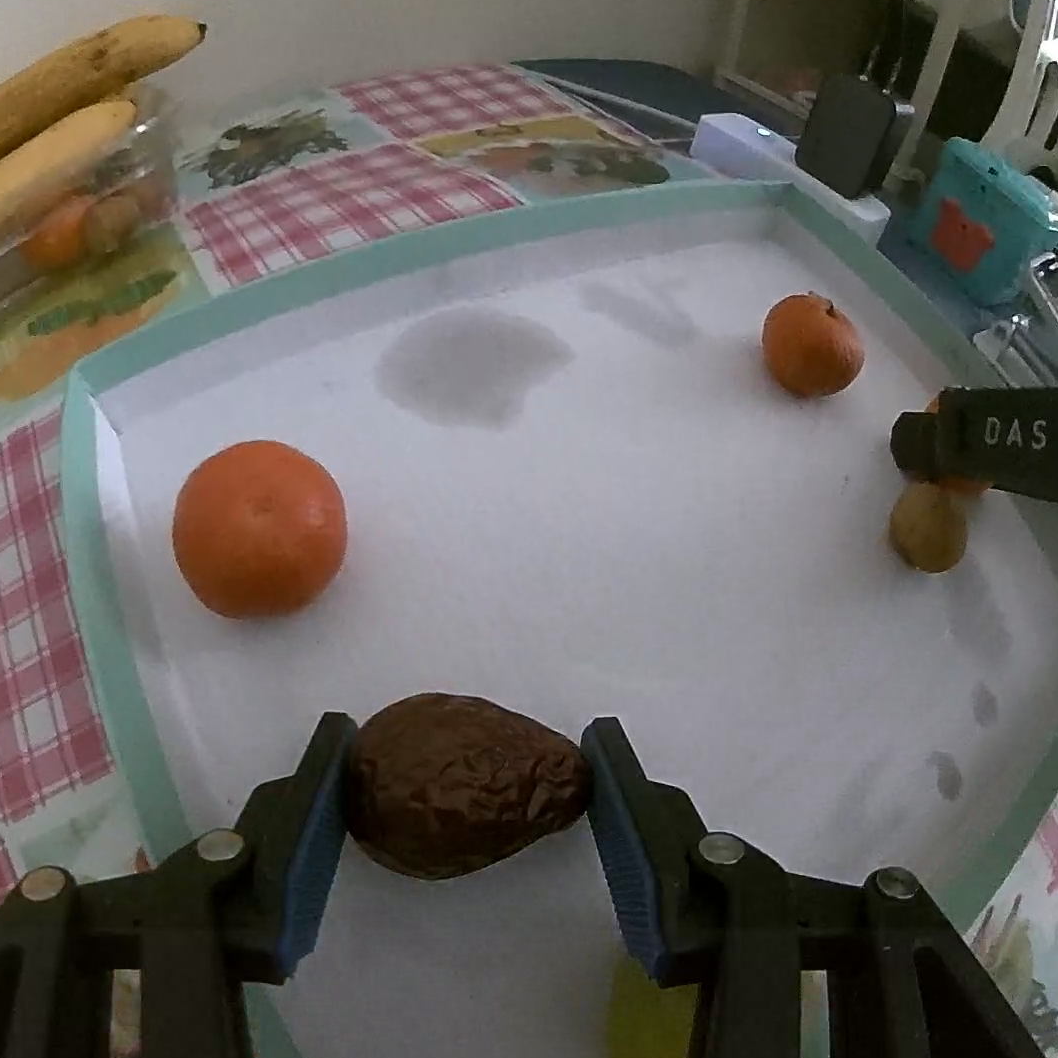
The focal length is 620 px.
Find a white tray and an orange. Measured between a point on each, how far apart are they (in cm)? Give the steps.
White tray: pixel (654, 539), depth ≈ 15.3 cm
Orange: pixel (260, 517), depth ≈ 11.7 cm
Difference across the image ≈ 9.0 cm
Depth difference = 15.3 − 11.7 = 3.6 cm
Total distance = √(difference across the image² + depth difference²) = √(9.0² + 3.6²) = 9.7 cm
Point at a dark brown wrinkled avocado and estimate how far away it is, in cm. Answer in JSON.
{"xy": [454, 783], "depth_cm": 9.4}
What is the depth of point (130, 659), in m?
0.119
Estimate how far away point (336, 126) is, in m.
0.283
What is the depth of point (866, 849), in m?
0.117
